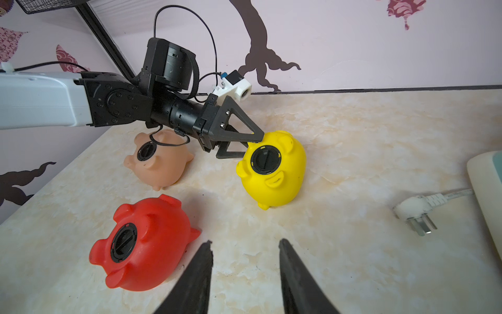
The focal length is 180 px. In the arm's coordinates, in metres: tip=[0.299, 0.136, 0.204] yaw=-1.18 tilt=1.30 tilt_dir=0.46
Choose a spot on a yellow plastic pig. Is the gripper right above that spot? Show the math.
Yellow plastic pig: pixel (271, 168)
Where the gripper would land: (282, 312)
Error right in the image ≈ 0.015 m, after correcting for the viewing angle (in raw pixels, the point is left of the landing spot)
Error up in the image ≈ 0.138 m
Image right, in the arm's axes = (cos(yaw), sin(yaw)) = (cos(-1.18), sin(-1.18)) = (0.381, -0.925)
Image up, in the arm's axes = (-sin(yaw), cos(yaw)) = (0.925, 0.381)
Move = error right · image right + error up · image up = 0.015 · (0.381, -0.925) + 0.138 · (0.925, 0.381) = (0.133, 0.039) m
Target = tip + move = (0.299, 0.136) + (0.133, 0.039) = (0.432, 0.175) m
Length of the move = √(0.133² + 0.039²) = 0.139 m
Lined up (within 0.02 m)? 0.139 ≥ 0.02, so no
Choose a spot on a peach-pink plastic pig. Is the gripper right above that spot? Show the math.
Peach-pink plastic pig: pixel (159, 170)
Where the gripper would land: (282, 312)
Error right in the image ≈ -0.197 m
Error up in the image ≈ 0.191 m
Image right, in the arm's axes = (cos(yaw), sin(yaw)) = (cos(-1.18), sin(-1.18)) = (0.381, -0.925)
Image up, in the arm's axes = (-sin(yaw), cos(yaw)) = (0.925, 0.381)
Move = error right · image right + error up · image up = -0.197 · (0.381, -0.925) + 0.191 · (0.925, 0.381) = (0.102, 0.255) m
Target = tip + move = (0.299, 0.136) + (0.102, 0.255) = (0.401, 0.391) m
Length of the move = √(0.102² + 0.255²) = 0.275 m
Lined up (within 0.02 m)? 0.275 ≥ 0.02, so no
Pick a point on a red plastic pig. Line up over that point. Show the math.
Red plastic pig: pixel (138, 255)
Where the gripper would land: (282, 312)
Error right in the image ≈ -0.159 m
Error up in the image ≈ 0.042 m
Image right, in the arm's axes = (cos(yaw), sin(yaw)) = (cos(-1.18), sin(-1.18)) = (0.381, -0.925)
Image up, in the arm's axes = (-sin(yaw), cos(yaw)) = (0.925, 0.381)
Move = error right · image right + error up · image up = -0.159 · (0.381, -0.925) + 0.042 · (0.925, 0.381) = (-0.022, 0.163) m
Target = tip + move = (0.299, 0.136) + (-0.022, 0.163) = (0.277, 0.299) m
Length of the move = √((-0.022)² + 0.163²) = 0.164 m
Already lined up (within 0.02 m)? 0.164 ≥ 0.02, so no
